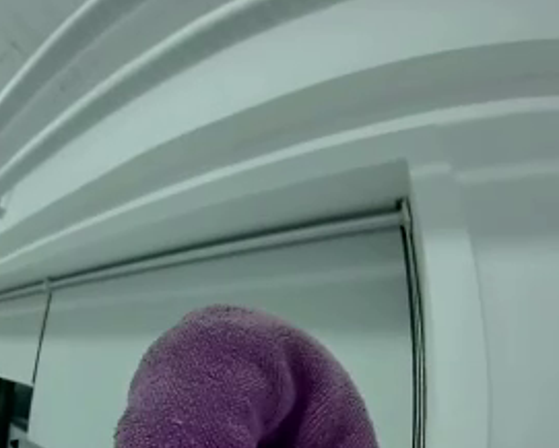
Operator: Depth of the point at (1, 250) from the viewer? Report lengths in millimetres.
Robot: Approximately 1414 mm.
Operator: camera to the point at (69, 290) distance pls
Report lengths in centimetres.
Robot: I'd estimate 133.6 cm.
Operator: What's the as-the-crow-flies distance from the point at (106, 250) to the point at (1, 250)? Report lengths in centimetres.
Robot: About 99.3 cm apart.
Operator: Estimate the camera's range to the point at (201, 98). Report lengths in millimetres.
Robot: Depth: 1012 mm.
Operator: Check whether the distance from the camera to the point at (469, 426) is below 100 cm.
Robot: yes
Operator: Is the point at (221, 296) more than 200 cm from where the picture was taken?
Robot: no
